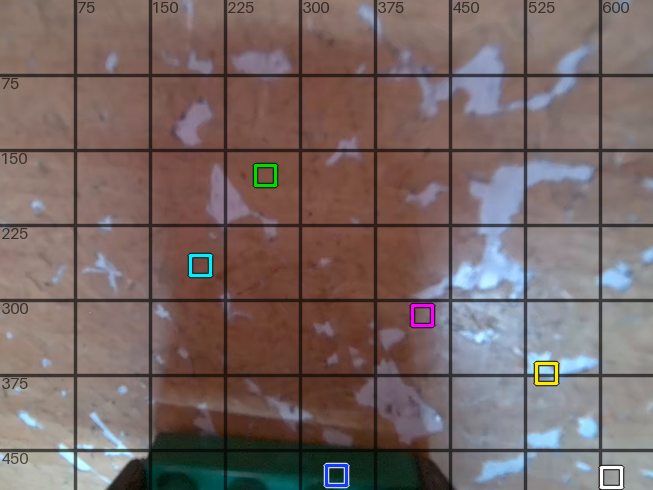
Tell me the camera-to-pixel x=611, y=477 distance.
About 3.8 inches from the camera.
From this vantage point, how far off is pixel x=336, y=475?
About 3.4 inches from the camera.
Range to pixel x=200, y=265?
3.0 inches from the camera.
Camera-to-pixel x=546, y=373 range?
Roughly 3.4 inches.
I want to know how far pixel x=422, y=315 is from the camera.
Looks like 3.2 inches.
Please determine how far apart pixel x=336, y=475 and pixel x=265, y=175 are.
Roughly 2.5 inches.
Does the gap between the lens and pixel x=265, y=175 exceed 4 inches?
No
